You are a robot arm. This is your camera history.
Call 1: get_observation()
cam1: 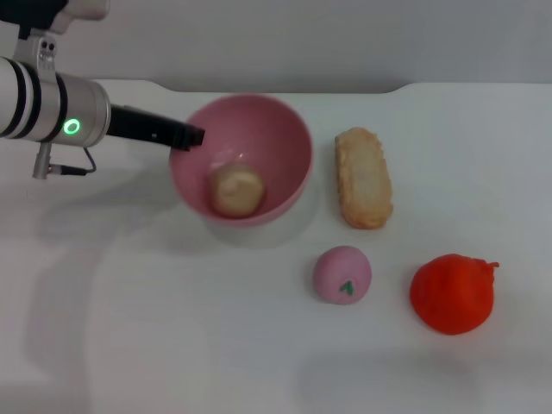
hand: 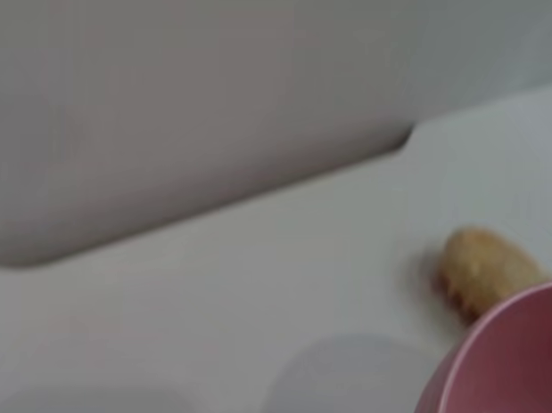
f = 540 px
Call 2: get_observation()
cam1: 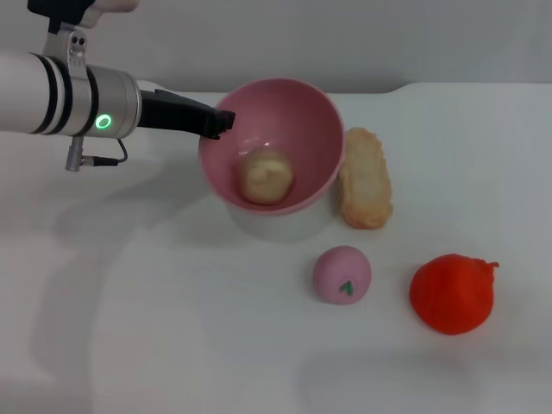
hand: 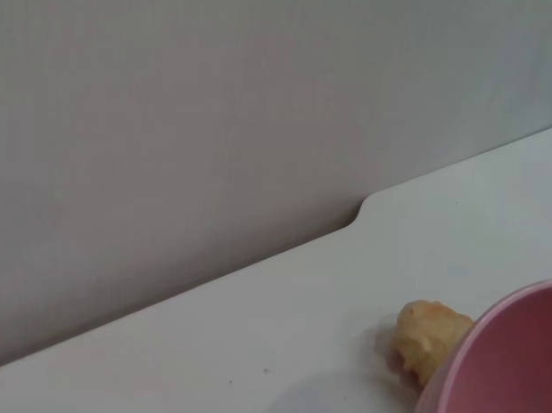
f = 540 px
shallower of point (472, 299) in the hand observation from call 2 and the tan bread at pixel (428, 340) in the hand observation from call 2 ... The tan bread at pixel (428, 340) in the hand observation from call 2.
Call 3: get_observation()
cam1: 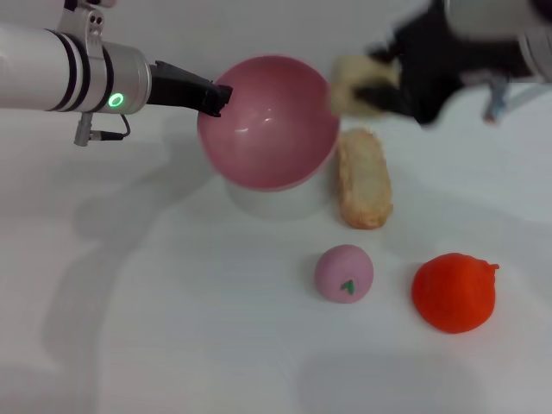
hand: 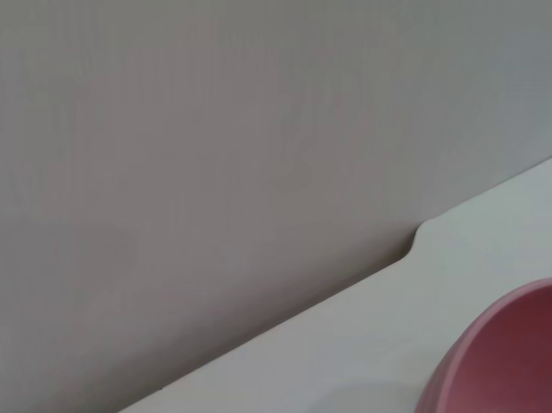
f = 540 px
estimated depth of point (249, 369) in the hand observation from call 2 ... 0.343 m.
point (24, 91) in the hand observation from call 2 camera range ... 0.252 m.
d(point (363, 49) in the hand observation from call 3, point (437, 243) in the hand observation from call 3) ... 0.212 m.
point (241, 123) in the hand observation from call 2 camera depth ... 0.350 m.
